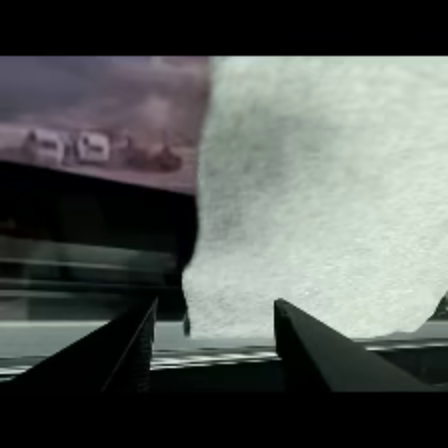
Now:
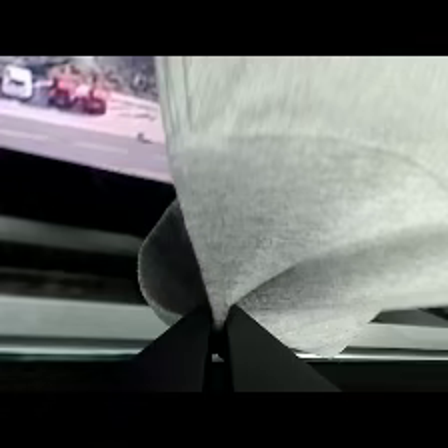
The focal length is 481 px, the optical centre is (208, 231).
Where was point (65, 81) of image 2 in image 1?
moved
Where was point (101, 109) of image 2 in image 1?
moved
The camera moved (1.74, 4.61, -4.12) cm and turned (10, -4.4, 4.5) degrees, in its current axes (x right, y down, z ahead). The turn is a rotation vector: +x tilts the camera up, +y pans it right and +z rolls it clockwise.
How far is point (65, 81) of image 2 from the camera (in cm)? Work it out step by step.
Match in image 1: it moved, so can't triangulate
Depth by eye ≈ 18.9 cm
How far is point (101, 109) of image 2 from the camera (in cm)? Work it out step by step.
Match in image 1: it moved, so can't triangulate
Depth by eye ≈ 20.0 cm
